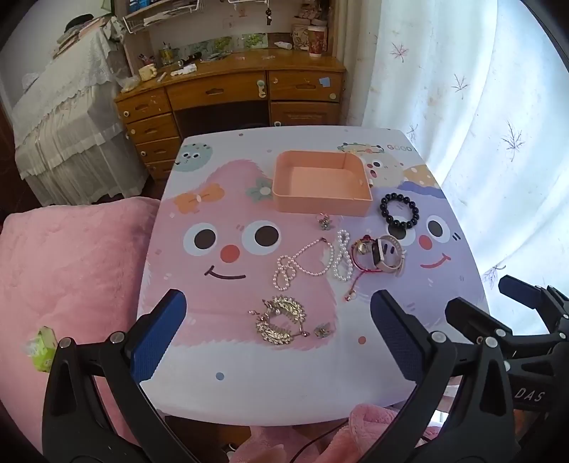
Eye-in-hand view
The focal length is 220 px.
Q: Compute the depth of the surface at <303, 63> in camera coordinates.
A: 798 millimeters
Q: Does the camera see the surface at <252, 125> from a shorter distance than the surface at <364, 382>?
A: no
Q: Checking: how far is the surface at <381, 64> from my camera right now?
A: 474 millimeters
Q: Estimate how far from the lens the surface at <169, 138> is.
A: 1062 millimeters
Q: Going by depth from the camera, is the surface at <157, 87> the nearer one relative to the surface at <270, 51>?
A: yes
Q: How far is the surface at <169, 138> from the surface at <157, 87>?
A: 325 millimeters
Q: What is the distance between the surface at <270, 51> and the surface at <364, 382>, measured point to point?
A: 1438 millimeters
